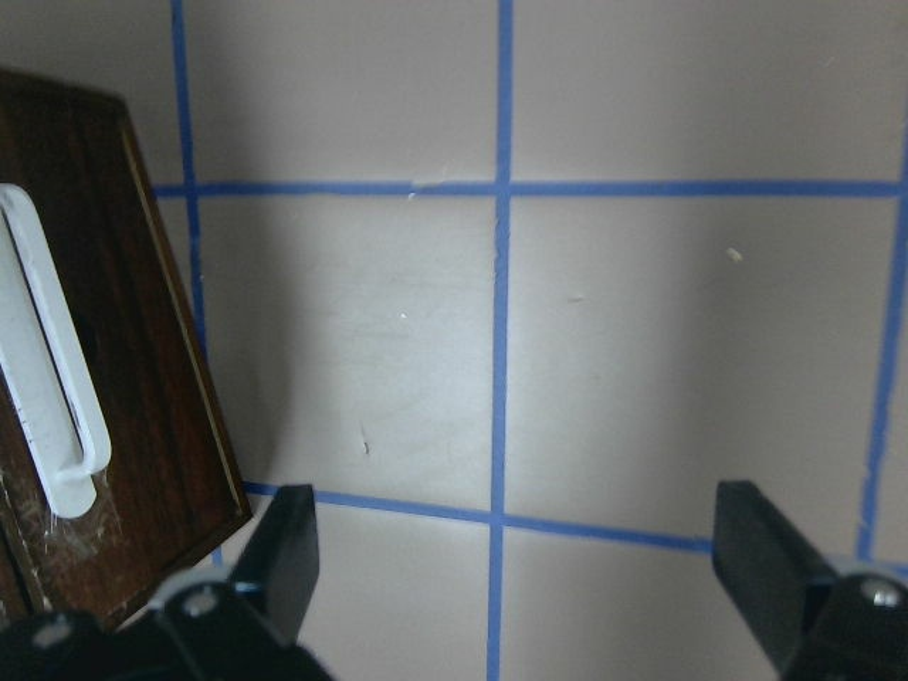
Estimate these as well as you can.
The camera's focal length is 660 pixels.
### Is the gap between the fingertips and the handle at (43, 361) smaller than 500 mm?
yep

